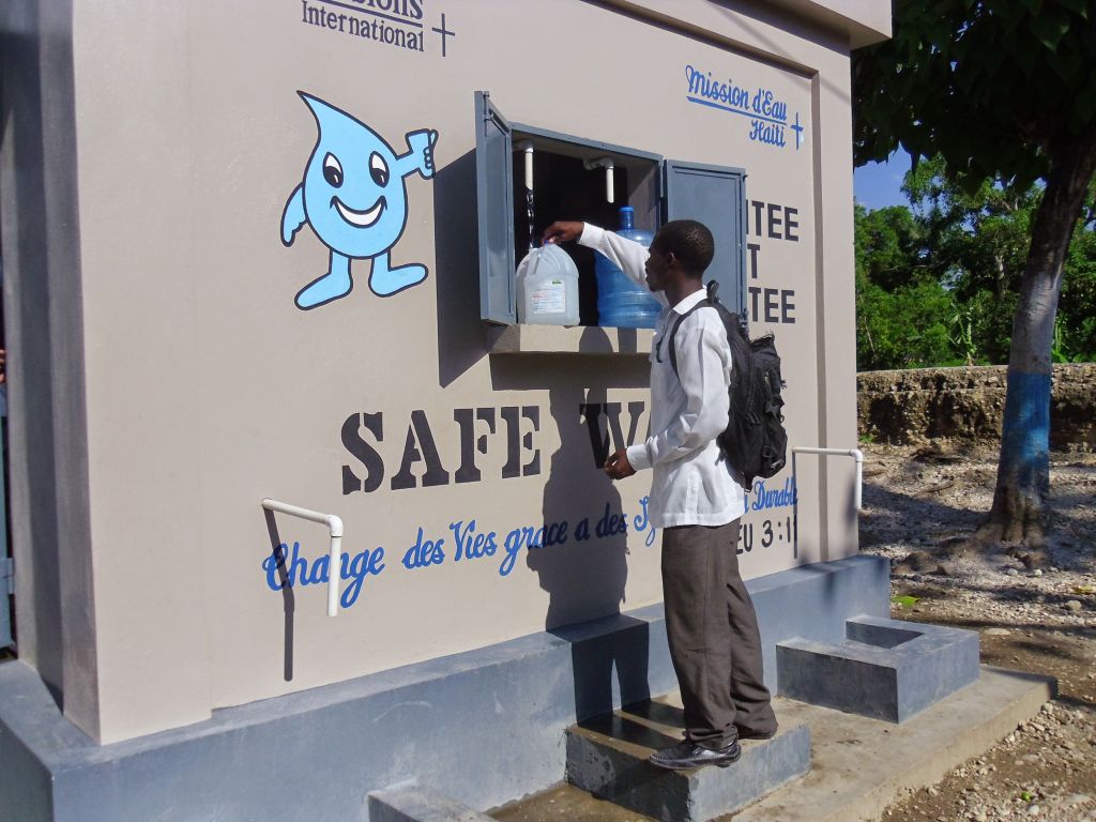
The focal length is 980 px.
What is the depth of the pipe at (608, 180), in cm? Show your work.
Endpoints: (603, 157), (609, 204)
Real size ~ 19.1 cm
Size in the image = sqrt((609 - 603)**2 + (204 - 157)**2) = 47 px
Depth = focal length * real size / size in the image = 980 * 19.1 / 47 = 398.3 cm
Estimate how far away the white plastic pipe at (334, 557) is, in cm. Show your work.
Endpoints: (266, 498), (337, 615)
Real size ~ 38.5 cm
Size in the image = sqrt((337 - 266)**2 + (615 - 498)**2) = 137 px
Depth = focal length * real size / size in the image = 980 * 38.5 / 137 = 275.4 cm
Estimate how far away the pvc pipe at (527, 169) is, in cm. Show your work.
Endpoints: (527, 142), (528, 191)
Real size ~ 18.4 cm
Size in the image = sqrt((528 - 527)**2 + (191 - 142)**2) = 49 px
Depth = focal length * real size / size in the image = 980 * 18.4 / 49 = 368.0 cm
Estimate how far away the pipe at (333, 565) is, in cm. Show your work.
Endpoints: (265, 498), (336, 616)
Real size ~ 38.6 cm
Size in the image = sqrt((336 - 265)**2 + (616 - 498)**2) = 138 px
Depth = focal length * real size / size in the image = 980 * 38.6 / 138 = 274.1 cm
